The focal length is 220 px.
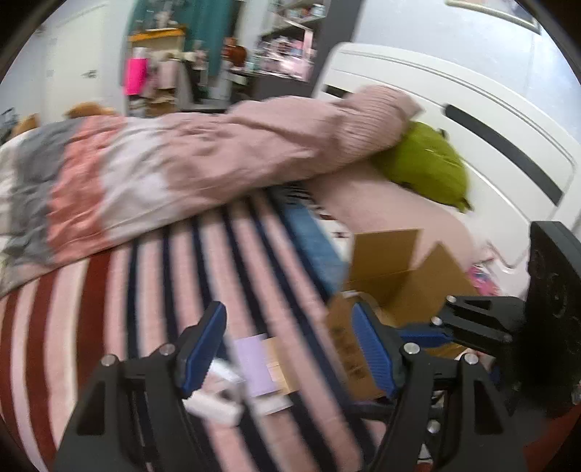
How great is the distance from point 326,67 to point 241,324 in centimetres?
147.0

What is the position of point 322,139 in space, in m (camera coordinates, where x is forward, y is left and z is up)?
(0.438, -0.070, 0.227)

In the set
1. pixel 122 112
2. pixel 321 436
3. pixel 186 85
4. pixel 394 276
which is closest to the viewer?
pixel 321 436

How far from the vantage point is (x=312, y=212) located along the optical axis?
1.849ft

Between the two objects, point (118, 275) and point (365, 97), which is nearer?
point (118, 275)

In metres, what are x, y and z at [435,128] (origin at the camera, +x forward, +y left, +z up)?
(0.607, -0.536, 0.432)

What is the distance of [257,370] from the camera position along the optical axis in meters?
0.254

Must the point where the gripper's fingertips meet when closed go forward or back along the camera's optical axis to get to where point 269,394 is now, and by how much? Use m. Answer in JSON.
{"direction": "forward", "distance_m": 0.118}

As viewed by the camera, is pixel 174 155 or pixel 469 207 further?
pixel 469 207

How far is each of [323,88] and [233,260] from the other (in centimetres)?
126.7

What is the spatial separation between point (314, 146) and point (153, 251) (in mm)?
402

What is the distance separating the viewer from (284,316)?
348 mm

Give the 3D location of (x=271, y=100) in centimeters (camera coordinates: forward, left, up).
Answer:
(49.9, 4.9, 38.5)

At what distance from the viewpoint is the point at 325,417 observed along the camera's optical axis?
0.237 m

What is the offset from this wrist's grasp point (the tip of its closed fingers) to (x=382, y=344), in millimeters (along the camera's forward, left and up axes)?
(-51, -38, -5)

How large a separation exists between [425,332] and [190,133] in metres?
0.576

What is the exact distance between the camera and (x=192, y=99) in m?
1.380

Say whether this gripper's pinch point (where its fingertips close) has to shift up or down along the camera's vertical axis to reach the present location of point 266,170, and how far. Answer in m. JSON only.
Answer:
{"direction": "up", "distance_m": 0.192}

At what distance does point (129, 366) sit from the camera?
0.201ft

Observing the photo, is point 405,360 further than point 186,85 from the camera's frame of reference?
No

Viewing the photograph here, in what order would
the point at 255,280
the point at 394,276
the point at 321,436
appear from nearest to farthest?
1. the point at 321,436
2. the point at 394,276
3. the point at 255,280

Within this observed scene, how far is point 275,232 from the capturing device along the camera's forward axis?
48.8 centimetres

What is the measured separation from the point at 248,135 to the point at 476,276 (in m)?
0.635

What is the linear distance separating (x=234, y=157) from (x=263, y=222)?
0.162 meters

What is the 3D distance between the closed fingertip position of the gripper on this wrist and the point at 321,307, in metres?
0.258

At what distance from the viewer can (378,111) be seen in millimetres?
464

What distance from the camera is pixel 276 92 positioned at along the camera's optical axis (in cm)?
112.8
